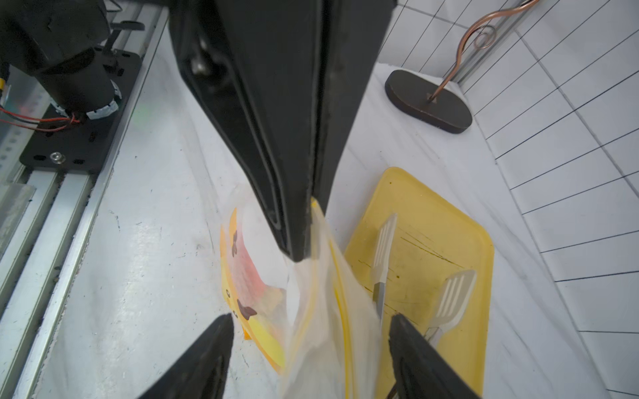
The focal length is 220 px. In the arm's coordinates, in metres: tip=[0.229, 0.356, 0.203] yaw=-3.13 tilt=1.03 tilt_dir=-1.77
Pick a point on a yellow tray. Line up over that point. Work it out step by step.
Yellow tray: pixel (442, 243)
Going straight down, the gripper lands at: (255, 335)
Gap right in the image ≈ 0.281 m
Gap up in the image ≈ 0.125 m
Image right, in the arm's axes = (cos(yaw), sin(yaw)) = (cos(-3.13), sin(-3.13)) = (-1.000, -0.012)
Image up, in the arm's axes = (-sin(yaw), cos(yaw)) = (0.012, -1.000)
Move = gap right × image right + gap up × image up = 0.281 × (-1.000, -0.012) + 0.125 × (0.012, -1.000) = (-0.280, -0.128) m
New position = tip + move = (0.229, 0.356) + (-0.280, -0.128) = (-0.051, 0.228) m
Length of the move = √((-0.280)² + (-0.128)²) = 0.308 m
Lined up before the move (within 0.02 m)? 0.308 ≥ 0.02, so no
